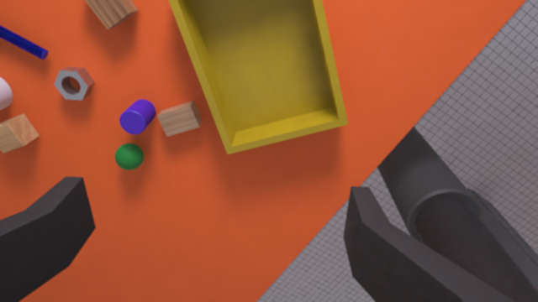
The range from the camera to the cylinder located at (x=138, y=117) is 38.2 centimetres.
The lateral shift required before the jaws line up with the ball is 15.0 centimetres left.
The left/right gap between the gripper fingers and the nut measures 21.4 centimetres left.
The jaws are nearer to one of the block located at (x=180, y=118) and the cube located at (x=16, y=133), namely the block.
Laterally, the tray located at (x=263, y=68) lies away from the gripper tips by 0.3 centimetres right.
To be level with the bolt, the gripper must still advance 28.3 centimetres.
